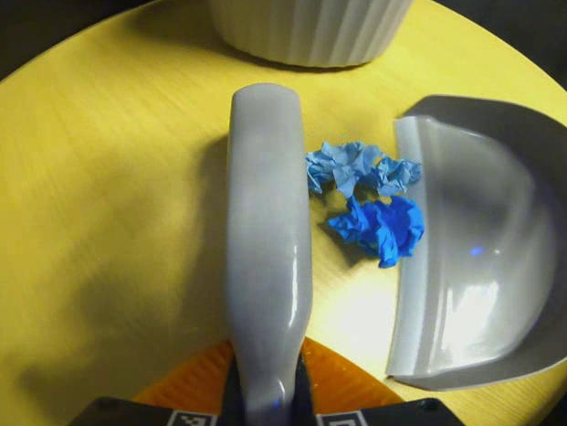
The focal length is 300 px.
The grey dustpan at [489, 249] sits 17.8cm from the camera.
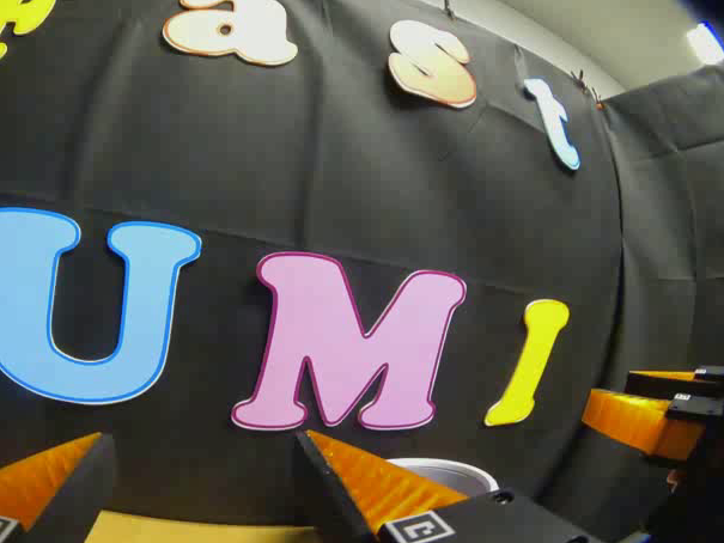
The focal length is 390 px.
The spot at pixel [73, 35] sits 38.6cm from the camera.
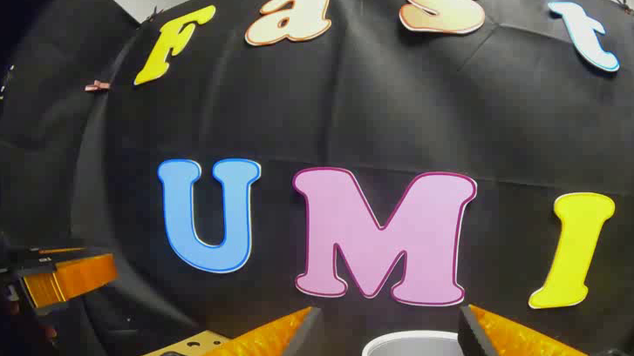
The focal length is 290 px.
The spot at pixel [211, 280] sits 70.6cm from the camera.
